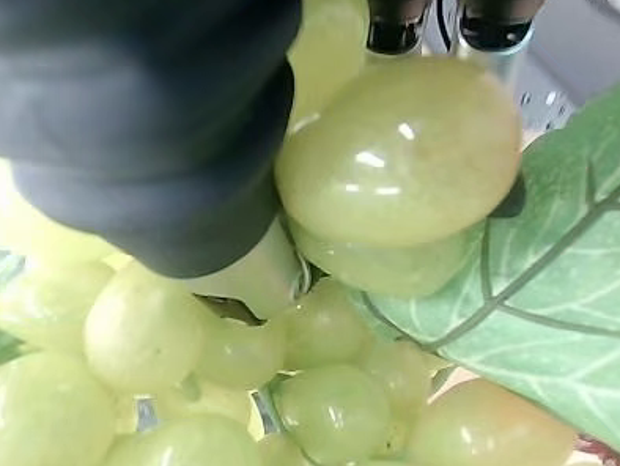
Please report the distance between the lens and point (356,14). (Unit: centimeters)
About 8.3 cm from the camera.
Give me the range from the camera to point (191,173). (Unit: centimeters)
Close to 6.4 cm.
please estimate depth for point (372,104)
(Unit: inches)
Maybe 3.1 in.
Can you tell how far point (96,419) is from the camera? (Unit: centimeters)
About 8.8 cm.
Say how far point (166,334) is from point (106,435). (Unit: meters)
Looks like 0.021 m.
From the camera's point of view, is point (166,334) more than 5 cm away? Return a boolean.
True
